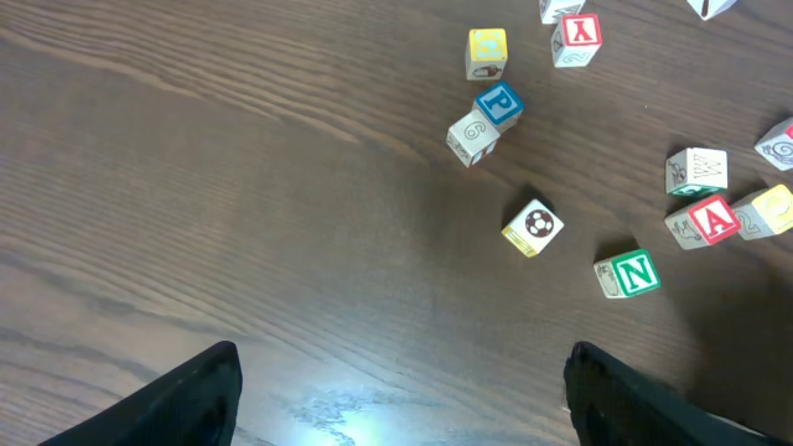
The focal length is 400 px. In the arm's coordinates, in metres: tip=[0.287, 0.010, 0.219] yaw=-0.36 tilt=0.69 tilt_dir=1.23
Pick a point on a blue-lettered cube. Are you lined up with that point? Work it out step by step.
Blue-lettered cube: at (499, 104)
Where the gripper would land, going straight down: (401, 332)
Offset right in the image ≈ 0.078 m
Offset up in the image ≈ 0.179 m
Image right, in the arm's axes = (cos(yaw), sin(yaw)) = (cos(-0.36), sin(-0.36)) = (0.936, -0.352)
Image up, in the arm's axes = (-sin(yaw), cos(yaw)) = (0.352, 0.936)
Move = offset right × image right + offset up × image up = 0.078 × (0.936, -0.352) + 0.179 × (0.352, 0.936) = (0.136, 0.140) m
Goal = tip + move = (0.287, 0.010) + (0.136, 0.140) = (0.423, 0.150) m
Distance to move = √(0.136² + 0.140²) = 0.195 m
Lined up (within 0.02 m)? 0.195 ≥ 0.02, so no
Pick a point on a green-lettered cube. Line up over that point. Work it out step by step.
Green-lettered cube: at (626, 273)
Where the gripper would land, going straight down: (401, 332)
Offset right in the image ≈ 0.164 m
Offset up in the image ≈ 0.044 m
Image right, in the arm's axes = (cos(yaw), sin(yaw)) = (cos(-0.36), sin(-0.36)) = (0.936, -0.352)
Image up, in the arm's axes = (-sin(yaw), cos(yaw)) = (0.352, 0.936)
Move = offset right × image right + offset up × image up = 0.164 × (0.936, -0.352) + 0.044 × (0.352, 0.936) = (0.169, -0.017) m
Goal = tip + move = (0.287, 0.010) + (0.169, -0.017) = (0.456, -0.007) m
Distance to move = √(0.169² + (-0.017)²) = 0.170 m
Lined up before moving (within 0.02 m)? 0.170 ≥ 0.02, so no
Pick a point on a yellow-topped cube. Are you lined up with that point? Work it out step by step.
Yellow-topped cube: at (486, 53)
Where the gripper would land, going straight down: (401, 332)
Offset right in the image ≈ 0.069 m
Offset up in the image ≈ 0.225 m
Image right, in the arm's axes = (cos(yaw), sin(yaw)) = (cos(-0.36), sin(-0.36)) = (0.936, -0.352)
Image up, in the arm's axes = (-sin(yaw), cos(yaw)) = (0.352, 0.936)
Move = offset right × image right + offset up × image up = 0.069 × (0.936, -0.352) + 0.225 × (0.352, 0.936) = (0.144, 0.186) m
Goal = tip + move = (0.287, 0.010) + (0.144, 0.186) = (0.431, 0.196) m
Distance to move = √(0.144² + 0.186²) = 0.235 m
Lined up (within 0.02 m)? 0.235 ≥ 0.02, so no
